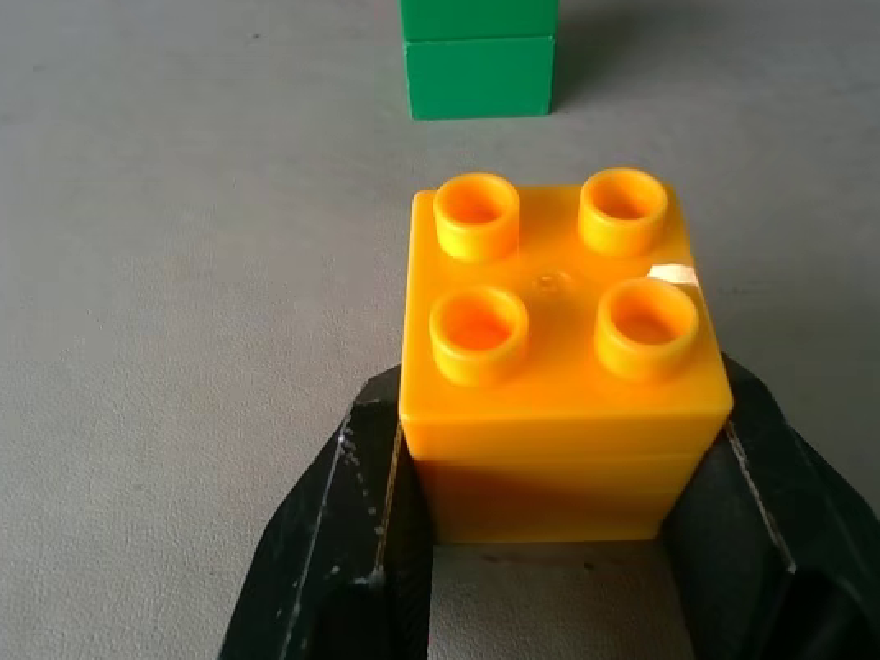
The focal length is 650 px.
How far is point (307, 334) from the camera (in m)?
0.11
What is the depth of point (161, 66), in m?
0.16
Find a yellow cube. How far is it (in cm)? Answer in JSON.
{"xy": [560, 368], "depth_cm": 6.8}
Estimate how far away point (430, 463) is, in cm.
7.2
